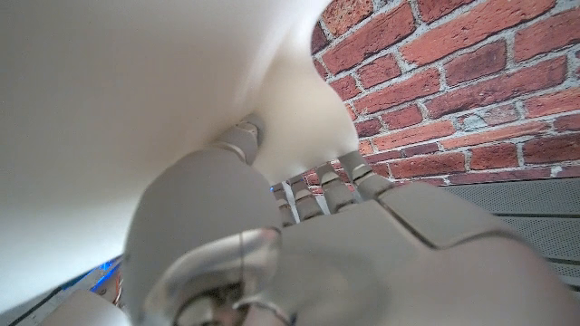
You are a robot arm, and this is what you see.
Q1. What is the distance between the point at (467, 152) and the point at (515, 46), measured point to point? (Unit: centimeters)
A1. 26.6 centimeters

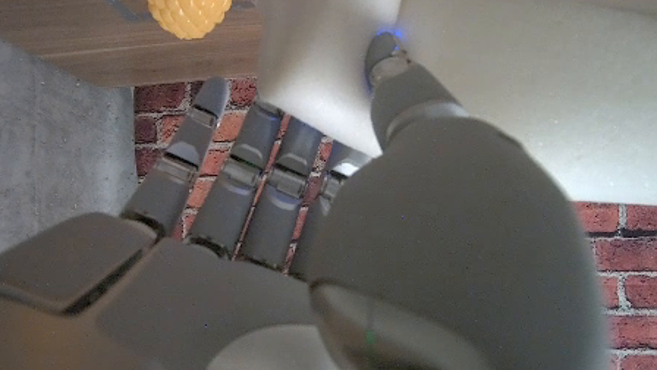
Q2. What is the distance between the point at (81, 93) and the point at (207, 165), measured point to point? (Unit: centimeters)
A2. 29.8 centimeters

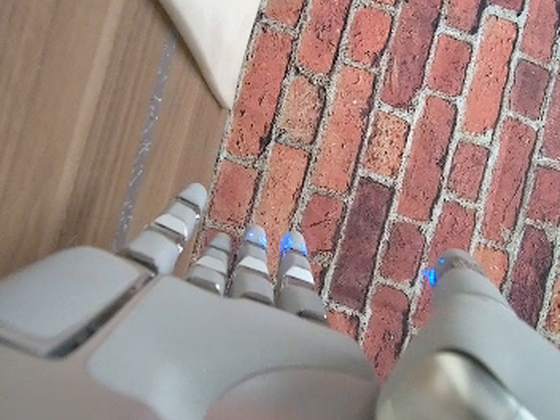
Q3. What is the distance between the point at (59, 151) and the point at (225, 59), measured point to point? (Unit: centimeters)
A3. 24.7 centimeters

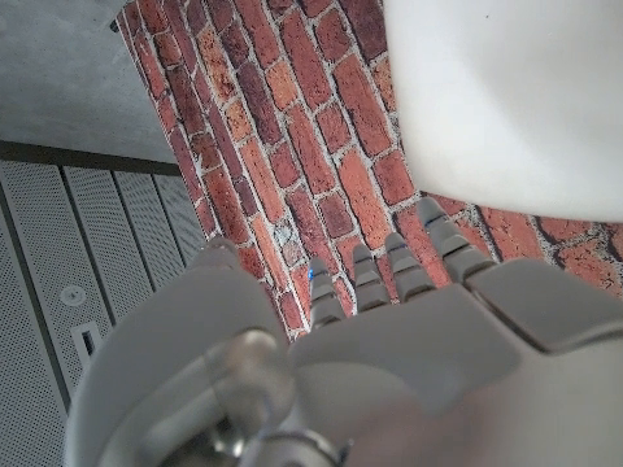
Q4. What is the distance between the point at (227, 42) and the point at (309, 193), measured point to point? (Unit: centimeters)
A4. 39.2 centimeters

